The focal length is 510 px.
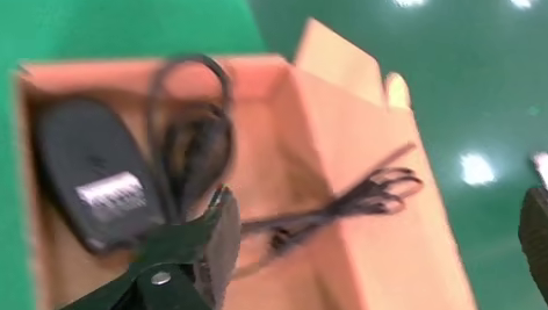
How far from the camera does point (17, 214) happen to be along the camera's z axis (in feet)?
1.145

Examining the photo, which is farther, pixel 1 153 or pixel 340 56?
pixel 340 56

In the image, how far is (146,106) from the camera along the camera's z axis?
40.1 centimetres

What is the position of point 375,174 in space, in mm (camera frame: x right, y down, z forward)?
(90, 17, 437)

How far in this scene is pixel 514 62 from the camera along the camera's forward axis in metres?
0.619

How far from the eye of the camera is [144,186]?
0.355 metres

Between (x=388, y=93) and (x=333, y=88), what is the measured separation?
0.207 ft

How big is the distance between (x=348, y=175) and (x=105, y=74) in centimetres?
19.8

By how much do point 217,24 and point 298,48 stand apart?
7.9cm

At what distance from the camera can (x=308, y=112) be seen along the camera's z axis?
422 millimetres

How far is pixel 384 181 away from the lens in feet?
1.425

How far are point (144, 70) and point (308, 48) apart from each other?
0.167m

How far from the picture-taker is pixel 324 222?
39.5cm

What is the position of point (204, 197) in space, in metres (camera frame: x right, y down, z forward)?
(-0.050, 0.033, 0.392)

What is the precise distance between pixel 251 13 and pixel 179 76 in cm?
11.9

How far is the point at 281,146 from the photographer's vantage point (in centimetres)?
43.7

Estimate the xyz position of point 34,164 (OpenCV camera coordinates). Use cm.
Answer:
(-14.9, 0.6, 34.3)

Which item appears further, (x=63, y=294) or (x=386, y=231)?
(x=386, y=231)

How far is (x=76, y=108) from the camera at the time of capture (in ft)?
1.163

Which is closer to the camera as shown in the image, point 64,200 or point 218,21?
point 64,200

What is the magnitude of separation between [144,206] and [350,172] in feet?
0.552
